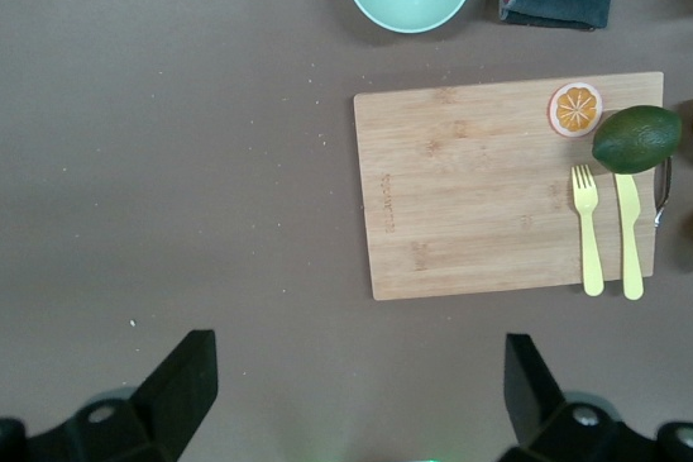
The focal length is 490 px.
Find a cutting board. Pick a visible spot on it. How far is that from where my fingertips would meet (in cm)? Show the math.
Where the fingertips would meet: at (365, 344), depth ≈ 16.4 cm
Cutting board: at (482, 190), depth ≈ 54.2 cm
Ahead = object depth - fingertip depth = 54.2 - 16.4 = 37.8 cm
Right of the fingertips ≈ 10.5 cm
Down from the fingertips ≈ -3.3 cm
Distance = sqrt(ahead^2 + right^2 + down^2) = sqrt(37.8^2 + 10.5^2 + (-3.3)^2) = 39.4 cm
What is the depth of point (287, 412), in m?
0.62
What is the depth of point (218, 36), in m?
0.51
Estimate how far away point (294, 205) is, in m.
0.56
